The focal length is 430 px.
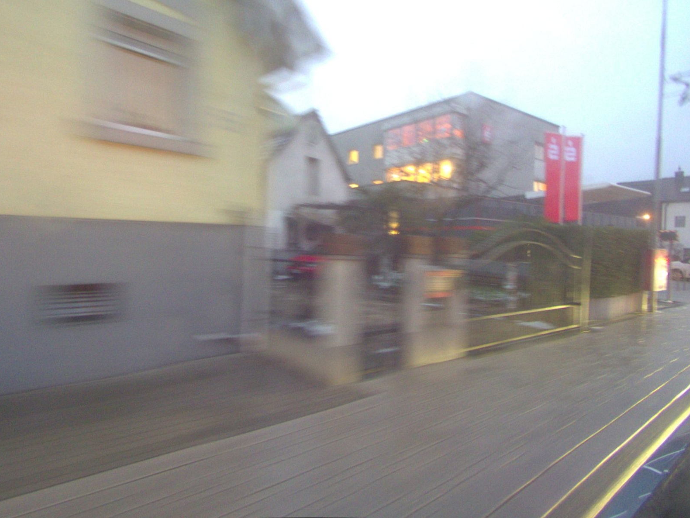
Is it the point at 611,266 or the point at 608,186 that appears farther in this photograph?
the point at 608,186

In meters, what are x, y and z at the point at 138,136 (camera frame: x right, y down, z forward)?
(-2.16, -1.23, 4.31)

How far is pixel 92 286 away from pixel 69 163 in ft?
3.82

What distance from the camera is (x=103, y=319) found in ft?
13.8

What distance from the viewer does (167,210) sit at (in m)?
4.66

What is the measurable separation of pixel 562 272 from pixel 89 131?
346 inches

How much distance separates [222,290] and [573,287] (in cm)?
723

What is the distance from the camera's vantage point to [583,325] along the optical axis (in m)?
9.11

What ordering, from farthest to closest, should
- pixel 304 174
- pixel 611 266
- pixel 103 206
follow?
pixel 304 174
pixel 611 266
pixel 103 206

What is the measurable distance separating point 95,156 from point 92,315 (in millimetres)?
1526

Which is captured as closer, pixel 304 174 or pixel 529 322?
pixel 529 322

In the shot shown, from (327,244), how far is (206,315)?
5.51 ft

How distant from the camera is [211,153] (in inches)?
197

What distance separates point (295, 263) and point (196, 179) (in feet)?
4.96

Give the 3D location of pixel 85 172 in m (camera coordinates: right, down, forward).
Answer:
(-2.54, -0.82, 4.00)

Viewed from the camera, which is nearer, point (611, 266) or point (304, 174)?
point (611, 266)

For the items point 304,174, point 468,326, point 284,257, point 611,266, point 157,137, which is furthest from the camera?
point 304,174

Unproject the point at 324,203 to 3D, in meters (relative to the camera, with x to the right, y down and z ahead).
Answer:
(-0.84, -2.07, 16.49)

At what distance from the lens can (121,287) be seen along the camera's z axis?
13.9 feet

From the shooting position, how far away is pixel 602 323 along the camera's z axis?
31.2 feet

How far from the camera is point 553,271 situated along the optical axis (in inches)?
362

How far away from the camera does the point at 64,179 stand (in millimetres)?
3882

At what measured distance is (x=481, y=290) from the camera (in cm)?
1295
